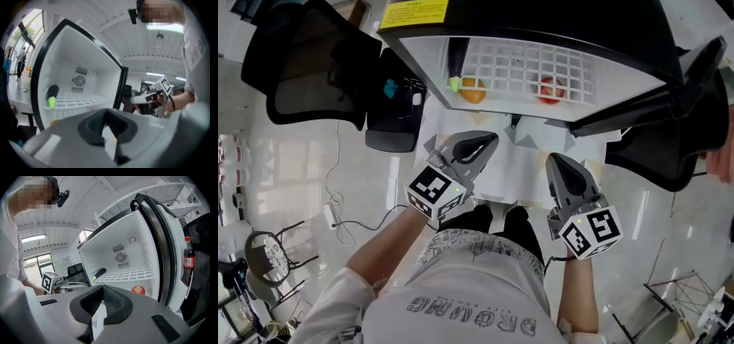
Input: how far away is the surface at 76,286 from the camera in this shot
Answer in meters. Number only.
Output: 0.16
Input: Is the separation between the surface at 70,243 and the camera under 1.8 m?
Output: nope
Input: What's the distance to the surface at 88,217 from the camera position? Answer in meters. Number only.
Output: 1.61
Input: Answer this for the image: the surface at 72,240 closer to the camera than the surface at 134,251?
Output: nope
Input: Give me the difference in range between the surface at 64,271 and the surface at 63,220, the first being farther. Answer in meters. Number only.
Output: 1.11
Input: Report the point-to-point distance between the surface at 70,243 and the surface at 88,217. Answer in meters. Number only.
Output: 2.10
